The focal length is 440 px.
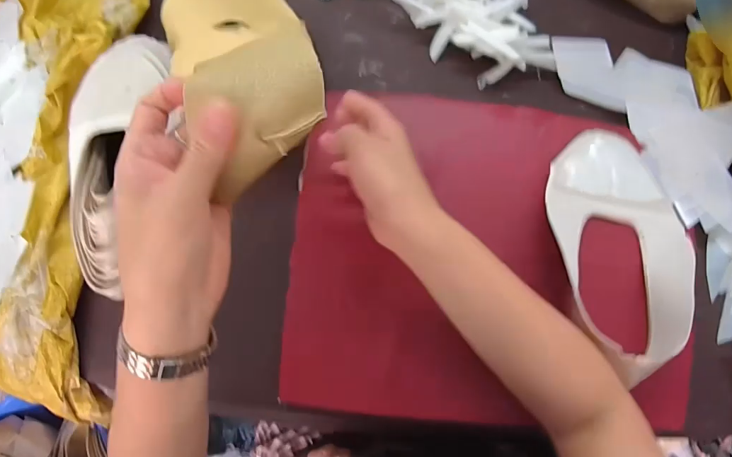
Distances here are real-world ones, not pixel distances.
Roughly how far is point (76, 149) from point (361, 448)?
447 millimetres

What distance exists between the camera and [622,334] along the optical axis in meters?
0.343

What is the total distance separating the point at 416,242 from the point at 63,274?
378mm

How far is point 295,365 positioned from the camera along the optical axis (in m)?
0.370

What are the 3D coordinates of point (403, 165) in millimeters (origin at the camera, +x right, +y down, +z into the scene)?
(25, -44, 299)

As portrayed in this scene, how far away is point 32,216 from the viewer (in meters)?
0.395

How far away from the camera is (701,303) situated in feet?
1.185

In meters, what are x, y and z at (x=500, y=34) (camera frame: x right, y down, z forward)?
(0.129, -0.196, 0.388)

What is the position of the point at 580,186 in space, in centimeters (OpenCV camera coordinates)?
(19.8, -4.5, 37.2)

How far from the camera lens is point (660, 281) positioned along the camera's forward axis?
34.0cm

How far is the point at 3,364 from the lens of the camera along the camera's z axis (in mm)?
368

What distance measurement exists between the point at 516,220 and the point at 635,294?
0.444ft

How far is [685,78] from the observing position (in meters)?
0.364

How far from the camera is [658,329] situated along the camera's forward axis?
1.085 feet

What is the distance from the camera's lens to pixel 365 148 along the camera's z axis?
301mm

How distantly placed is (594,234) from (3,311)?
2.027ft

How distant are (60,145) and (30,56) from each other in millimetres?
161
